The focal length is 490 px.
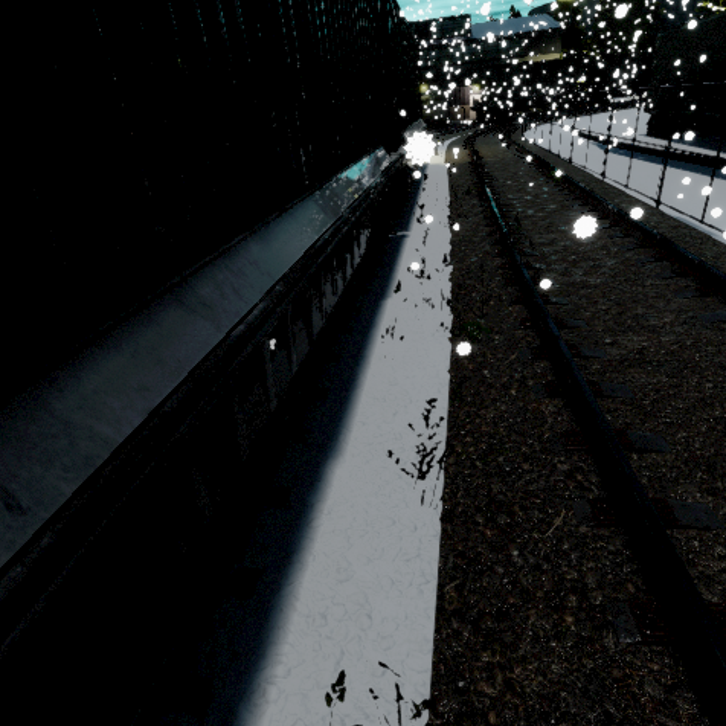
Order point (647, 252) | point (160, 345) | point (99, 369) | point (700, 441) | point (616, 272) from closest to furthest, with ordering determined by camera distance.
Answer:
1. point (99, 369)
2. point (160, 345)
3. point (700, 441)
4. point (616, 272)
5. point (647, 252)

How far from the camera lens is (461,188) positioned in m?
14.7

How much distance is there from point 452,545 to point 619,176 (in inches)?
631

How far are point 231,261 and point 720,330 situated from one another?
15.9 ft

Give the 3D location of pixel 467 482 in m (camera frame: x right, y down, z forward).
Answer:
(0.73, 0.84, 3.35)

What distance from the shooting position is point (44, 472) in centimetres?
118

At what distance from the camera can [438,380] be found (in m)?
4.69

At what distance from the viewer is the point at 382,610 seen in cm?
248

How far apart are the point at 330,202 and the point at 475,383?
204cm

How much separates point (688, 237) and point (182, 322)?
8.74 metres

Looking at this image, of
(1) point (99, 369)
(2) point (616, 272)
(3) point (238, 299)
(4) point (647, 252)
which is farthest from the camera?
(4) point (647, 252)

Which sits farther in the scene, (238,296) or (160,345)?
(238,296)

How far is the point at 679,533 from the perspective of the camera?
2.67 metres

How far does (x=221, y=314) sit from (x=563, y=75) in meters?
56.1

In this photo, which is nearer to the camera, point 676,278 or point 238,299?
point 238,299

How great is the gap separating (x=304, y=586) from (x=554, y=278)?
563cm

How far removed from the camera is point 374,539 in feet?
9.52

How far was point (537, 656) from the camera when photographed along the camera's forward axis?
2157 mm

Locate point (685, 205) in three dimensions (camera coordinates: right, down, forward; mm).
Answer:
(7507, -3637, 11628)

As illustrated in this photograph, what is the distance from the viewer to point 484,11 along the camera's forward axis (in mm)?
9585

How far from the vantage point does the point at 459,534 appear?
9.65 ft

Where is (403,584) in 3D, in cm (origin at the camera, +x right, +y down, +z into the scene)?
(23, 124, 263)

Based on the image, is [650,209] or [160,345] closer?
[160,345]
